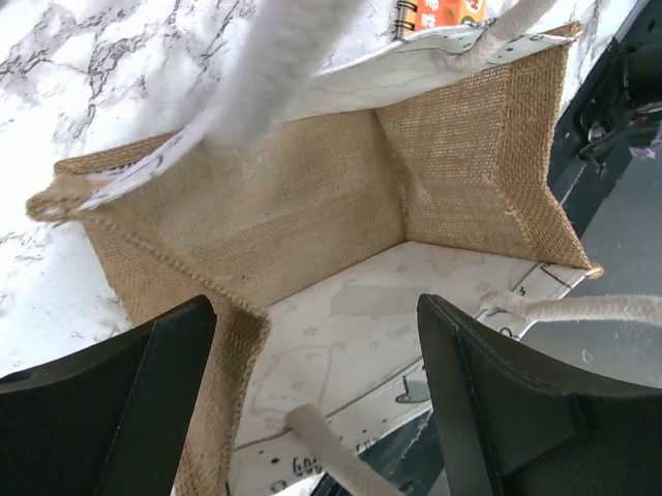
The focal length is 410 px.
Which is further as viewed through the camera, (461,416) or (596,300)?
(596,300)

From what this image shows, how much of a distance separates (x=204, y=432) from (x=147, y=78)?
19.8 centimetres

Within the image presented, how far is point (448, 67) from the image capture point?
191 mm

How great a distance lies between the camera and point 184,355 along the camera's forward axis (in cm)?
12.0

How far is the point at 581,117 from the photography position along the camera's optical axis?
0.419 meters

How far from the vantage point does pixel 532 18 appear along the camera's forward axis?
14.8cm

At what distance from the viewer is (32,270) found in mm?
222

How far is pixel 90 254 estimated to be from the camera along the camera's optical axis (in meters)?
0.234

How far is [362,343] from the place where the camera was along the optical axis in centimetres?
22.1

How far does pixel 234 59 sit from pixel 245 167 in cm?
6.7

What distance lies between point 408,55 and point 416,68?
24 mm

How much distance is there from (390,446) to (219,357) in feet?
0.934

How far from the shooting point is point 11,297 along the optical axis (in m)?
0.219

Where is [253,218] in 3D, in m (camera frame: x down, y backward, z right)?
(-0.024, -0.276, -0.055)

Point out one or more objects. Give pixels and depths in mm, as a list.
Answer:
- burlap wall (233,342): 136 mm
- empty bag (341,197): 306 mm

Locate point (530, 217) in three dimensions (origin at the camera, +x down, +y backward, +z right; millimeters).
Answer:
(-19, -208, 101)

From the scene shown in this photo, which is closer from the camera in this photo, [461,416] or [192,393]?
[461,416]

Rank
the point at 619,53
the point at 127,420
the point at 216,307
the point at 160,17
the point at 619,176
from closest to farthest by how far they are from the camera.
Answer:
1. the point at 127,420
2. the point at 216,307
3. the point at 160,17
4. the point at 619,53
5. the point at 619,176
